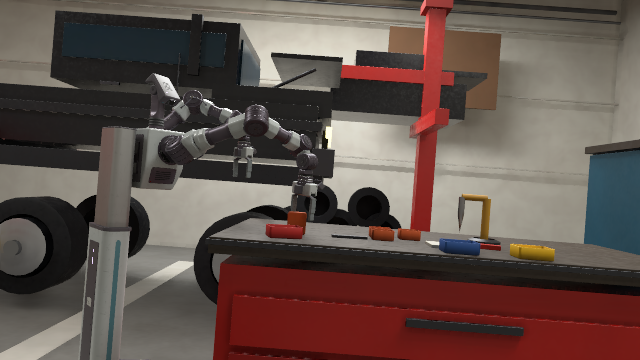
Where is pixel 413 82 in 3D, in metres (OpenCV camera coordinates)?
(0.993, -1.036, 5.099)

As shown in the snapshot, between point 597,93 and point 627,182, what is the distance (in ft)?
17.317

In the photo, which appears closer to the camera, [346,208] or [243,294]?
[243,294]

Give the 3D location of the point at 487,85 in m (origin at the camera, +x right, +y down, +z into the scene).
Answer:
(2.405, -1.357, 6.889)

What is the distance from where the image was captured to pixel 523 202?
7434 mm

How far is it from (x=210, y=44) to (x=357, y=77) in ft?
5.706

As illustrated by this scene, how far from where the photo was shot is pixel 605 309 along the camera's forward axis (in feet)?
5.710

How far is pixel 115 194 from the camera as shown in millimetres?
1940

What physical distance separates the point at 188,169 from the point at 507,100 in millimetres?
5454

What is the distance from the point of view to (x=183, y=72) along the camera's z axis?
3971 millimetres

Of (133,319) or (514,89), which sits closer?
(133,319)

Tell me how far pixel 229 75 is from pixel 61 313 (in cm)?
229.3

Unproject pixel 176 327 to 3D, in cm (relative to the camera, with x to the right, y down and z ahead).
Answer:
(-107.7, 110.7, 360.2)

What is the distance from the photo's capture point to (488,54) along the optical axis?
6.893 m

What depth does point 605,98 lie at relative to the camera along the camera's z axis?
7.427 m

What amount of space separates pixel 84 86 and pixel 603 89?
284.80 inches

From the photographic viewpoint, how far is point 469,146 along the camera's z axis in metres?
7.454

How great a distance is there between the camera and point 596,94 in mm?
7429

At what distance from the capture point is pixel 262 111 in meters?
1.880

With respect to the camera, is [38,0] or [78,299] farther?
[38,0]

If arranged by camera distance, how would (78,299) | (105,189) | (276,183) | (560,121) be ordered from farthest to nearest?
(560,121) → (78,299) → (276,183) → (105,189)

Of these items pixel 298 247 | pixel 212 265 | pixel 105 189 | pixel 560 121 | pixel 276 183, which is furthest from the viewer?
pixel 560 121

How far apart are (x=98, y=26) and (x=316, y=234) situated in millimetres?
3035
